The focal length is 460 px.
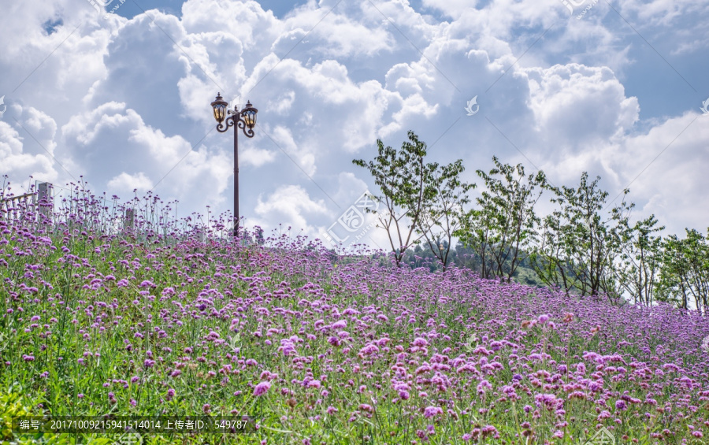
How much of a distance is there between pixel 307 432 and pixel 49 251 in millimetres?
6600

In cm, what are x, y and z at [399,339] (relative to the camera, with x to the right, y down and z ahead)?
(75, 199, 776)

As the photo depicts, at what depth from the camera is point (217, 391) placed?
4.57 meters

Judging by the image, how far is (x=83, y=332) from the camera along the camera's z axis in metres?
5.03

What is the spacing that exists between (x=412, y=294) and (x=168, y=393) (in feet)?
22.2

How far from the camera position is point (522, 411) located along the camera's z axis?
5078 millimetres

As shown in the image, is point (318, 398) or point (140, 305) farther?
point (140, 305)

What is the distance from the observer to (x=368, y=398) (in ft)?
14.5

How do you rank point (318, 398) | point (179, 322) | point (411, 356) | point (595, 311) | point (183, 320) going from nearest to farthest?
point (318, 398) → point (411, 356) → point (179, 322) → point (183, 320) → point (595, 311)

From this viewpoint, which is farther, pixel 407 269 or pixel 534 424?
pixel 407 269

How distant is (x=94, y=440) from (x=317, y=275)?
23.6 feet

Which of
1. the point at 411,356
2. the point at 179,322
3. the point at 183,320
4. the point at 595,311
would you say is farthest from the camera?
the point at 595,311

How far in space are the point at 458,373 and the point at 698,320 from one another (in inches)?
531

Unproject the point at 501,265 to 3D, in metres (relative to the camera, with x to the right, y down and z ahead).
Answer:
(8.08, 2.38, 25.16)

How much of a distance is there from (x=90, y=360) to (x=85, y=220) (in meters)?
8.63

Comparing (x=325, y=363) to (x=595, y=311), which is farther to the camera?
(x=595, y=311)

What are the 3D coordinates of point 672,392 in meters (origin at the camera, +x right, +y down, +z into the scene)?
(5.48, 2.93, 7.89)

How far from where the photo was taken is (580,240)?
26609 mm

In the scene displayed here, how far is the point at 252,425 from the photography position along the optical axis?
13.6 ft

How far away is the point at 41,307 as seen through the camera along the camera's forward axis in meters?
5.75

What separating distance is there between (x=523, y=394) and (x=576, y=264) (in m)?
25.1

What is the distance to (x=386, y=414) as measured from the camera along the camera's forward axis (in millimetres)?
4379

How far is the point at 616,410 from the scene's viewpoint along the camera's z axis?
17.6 feet
